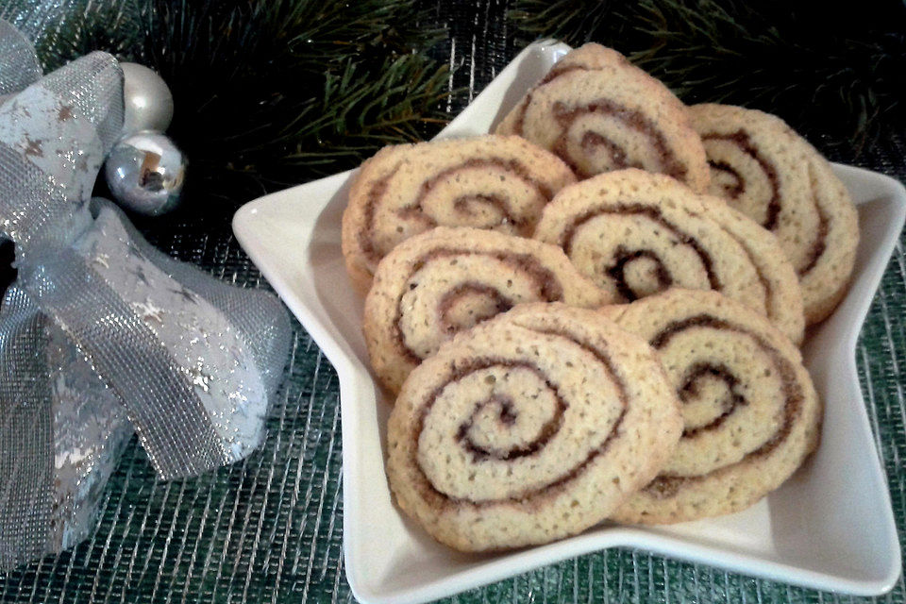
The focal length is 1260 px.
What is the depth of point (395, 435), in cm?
27.6
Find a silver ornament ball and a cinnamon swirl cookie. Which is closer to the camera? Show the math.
Silver ornament ball: at (145, 173), depth: about 31.4 cm
Cinnamon swirl cookie: at (528, 427), depth: about 26.9 cm
Depths: 26.9 < 31.4
Closer to the camera: cinnamon swirl cookie
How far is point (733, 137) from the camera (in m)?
0.31
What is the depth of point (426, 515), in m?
0.27
